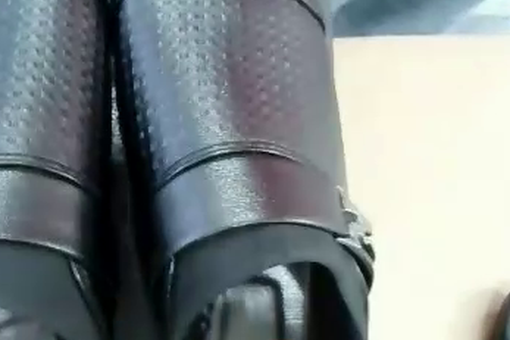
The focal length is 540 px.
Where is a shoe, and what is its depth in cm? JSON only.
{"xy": [255, 248], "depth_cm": 13.8}
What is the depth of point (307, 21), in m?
0.181
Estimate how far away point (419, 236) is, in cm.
34.5
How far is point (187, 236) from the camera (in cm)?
14.4
